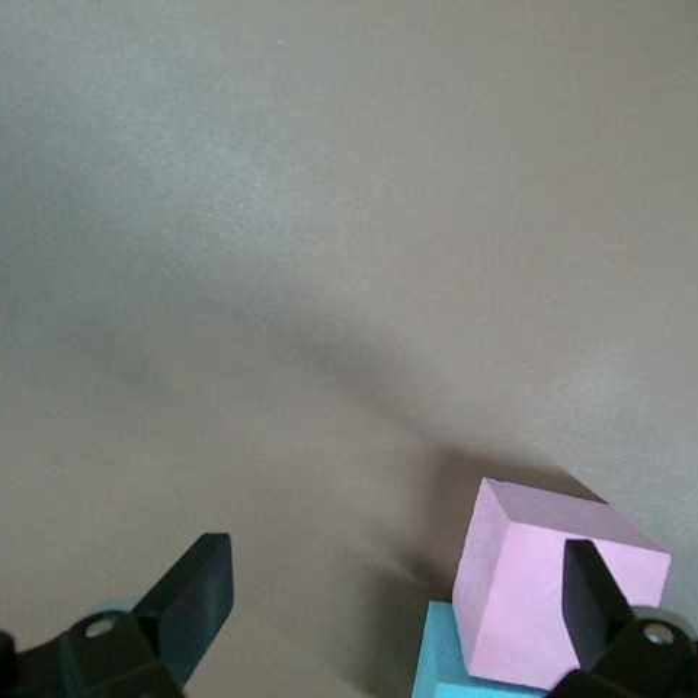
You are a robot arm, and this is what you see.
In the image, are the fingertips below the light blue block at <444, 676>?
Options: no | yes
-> no
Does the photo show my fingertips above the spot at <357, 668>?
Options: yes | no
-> yes
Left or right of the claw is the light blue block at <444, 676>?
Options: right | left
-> right
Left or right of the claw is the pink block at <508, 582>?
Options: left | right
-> right
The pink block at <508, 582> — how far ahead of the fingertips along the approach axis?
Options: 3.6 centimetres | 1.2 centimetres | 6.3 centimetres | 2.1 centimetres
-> 3.6 centimetres
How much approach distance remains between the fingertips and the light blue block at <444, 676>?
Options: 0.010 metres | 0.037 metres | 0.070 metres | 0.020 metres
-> 0.037 metres
